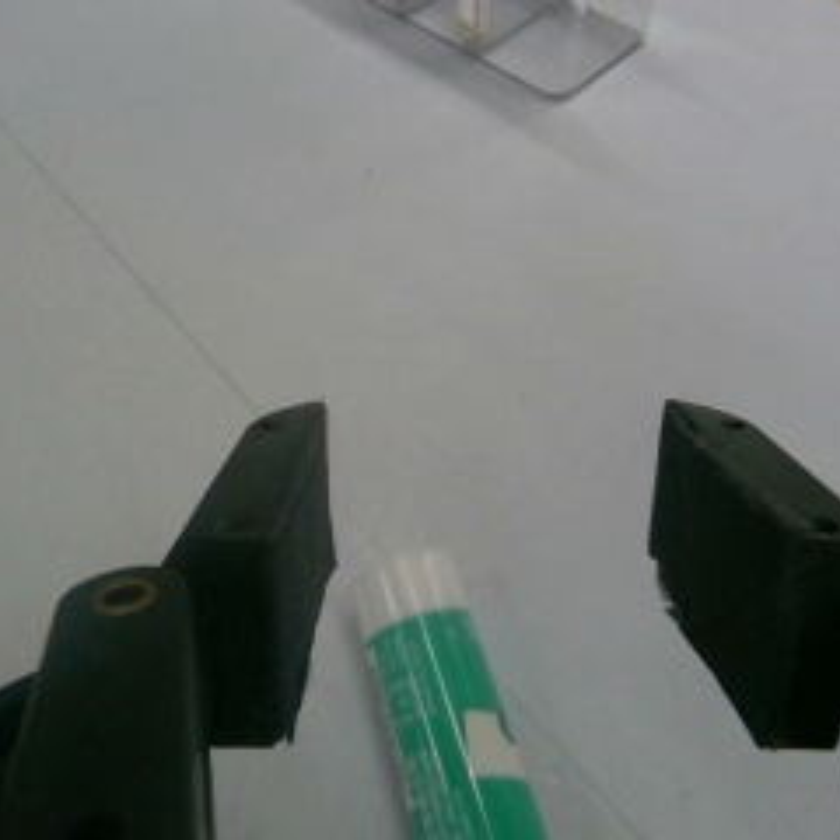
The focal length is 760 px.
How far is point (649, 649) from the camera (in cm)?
18.3
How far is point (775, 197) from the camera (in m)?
0.259
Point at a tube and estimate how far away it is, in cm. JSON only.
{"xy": [439, 684], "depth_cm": 15.6}
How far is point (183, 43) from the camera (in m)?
0.311
